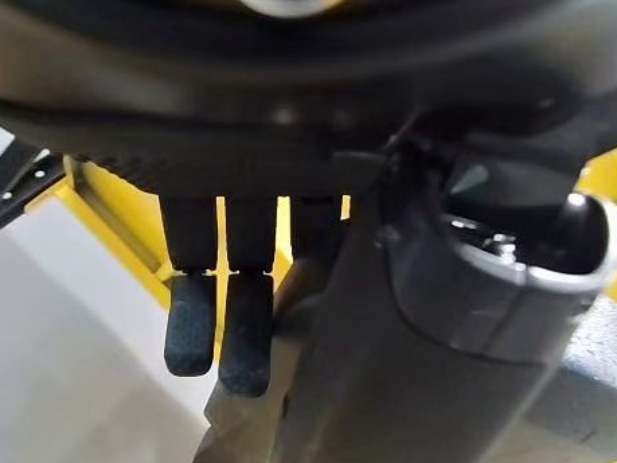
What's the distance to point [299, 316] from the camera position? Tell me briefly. The estimated depth of point [299, 316] from the camera is 13cm.
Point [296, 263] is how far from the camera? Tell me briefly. The distance from the camera to point [296, 263] is 14cm.
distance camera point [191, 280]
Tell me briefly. The depth at point [191, 280] is 14cm.
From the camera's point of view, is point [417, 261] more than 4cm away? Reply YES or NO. YES
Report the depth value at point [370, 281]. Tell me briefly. Along the camera's viewing axis, point [370, 281] is 7cm out.
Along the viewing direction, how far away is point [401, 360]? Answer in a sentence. Seen from the camera, point [401, 360] lies at a depth of 7cm.
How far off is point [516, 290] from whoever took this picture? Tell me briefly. The z-distance from the camera to point [516, 290] is 6cm.
